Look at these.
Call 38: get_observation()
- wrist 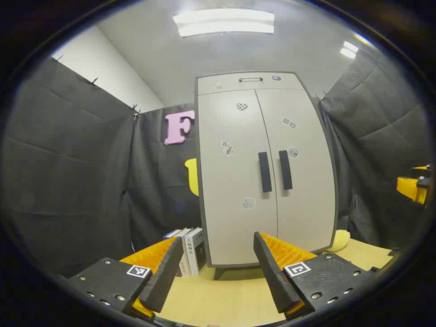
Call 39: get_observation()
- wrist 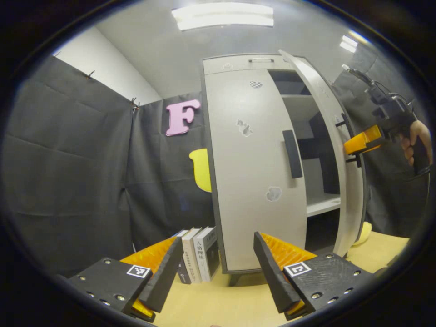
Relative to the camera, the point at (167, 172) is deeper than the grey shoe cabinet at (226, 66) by forty-five centimetres.
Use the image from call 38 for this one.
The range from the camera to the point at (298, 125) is fifty-one centimetres.
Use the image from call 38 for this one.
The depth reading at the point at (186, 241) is fifty-four centimetres.
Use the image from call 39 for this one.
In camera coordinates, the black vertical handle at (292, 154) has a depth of thirty-six centimetres.
